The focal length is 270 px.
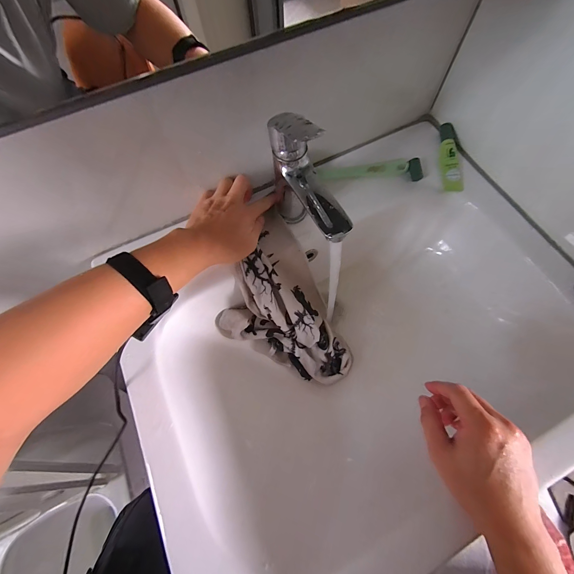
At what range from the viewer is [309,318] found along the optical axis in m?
0.43

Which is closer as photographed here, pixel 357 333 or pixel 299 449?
pixel 299 449

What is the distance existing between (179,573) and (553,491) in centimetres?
128.2

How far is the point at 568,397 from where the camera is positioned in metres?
0.33

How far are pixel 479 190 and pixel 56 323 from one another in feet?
1.83

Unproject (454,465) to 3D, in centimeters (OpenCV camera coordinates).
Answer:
(16.2, 17.3, 26.4)

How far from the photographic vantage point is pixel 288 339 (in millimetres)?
455

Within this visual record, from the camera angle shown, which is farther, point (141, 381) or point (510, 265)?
point (510, 265)

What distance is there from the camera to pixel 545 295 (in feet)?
1.24

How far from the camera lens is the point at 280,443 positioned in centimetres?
39.7

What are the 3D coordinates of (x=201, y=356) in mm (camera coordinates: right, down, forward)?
(-135, 109, 429)

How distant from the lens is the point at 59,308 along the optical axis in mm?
215

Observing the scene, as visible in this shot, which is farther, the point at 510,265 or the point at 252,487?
the point at 510,265

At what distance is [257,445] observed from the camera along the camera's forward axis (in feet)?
1.28

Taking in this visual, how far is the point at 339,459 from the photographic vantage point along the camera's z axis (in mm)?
376

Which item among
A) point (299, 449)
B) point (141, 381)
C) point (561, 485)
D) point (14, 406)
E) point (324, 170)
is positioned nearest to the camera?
point (14, 406)

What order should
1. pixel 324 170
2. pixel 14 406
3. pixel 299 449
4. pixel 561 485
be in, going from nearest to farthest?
pixel 14 406
pixel 299 449
pixel 324 170
pixel 561 485

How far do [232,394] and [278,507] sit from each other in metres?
0.16

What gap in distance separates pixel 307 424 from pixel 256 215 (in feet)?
1.06

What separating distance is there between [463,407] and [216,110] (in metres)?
0.45

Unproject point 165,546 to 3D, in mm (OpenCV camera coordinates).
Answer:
(-122, 261, 274)

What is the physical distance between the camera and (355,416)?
1.378 ft

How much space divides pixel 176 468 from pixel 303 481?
164mm
